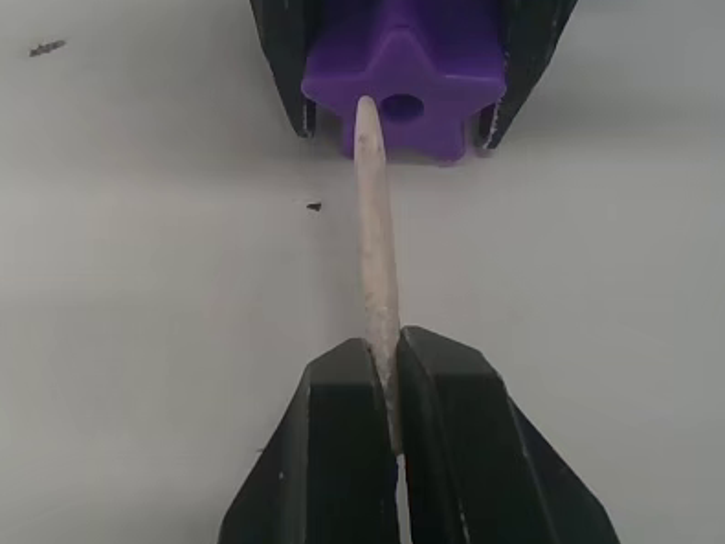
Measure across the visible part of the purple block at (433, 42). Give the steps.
Physical size ≈ 2.9 cm
Opposite edges: (324, 21), (504, 56)
Apparent size = √((504 - 324)² + (56 - 21)²) = 183 px
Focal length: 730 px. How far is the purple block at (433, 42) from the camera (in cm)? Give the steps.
Distance from the camera = focal length × physical size / apparent size = 730 × 2.9 / 183 = 11.6 cm
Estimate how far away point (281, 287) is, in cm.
11.9
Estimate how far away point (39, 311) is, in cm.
12.0
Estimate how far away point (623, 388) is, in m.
0.110
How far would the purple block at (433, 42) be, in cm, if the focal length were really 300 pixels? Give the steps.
Distance from the camera = focal length × physical size / apparent size = 300 × 2.9 / 183 = 4.8 cm
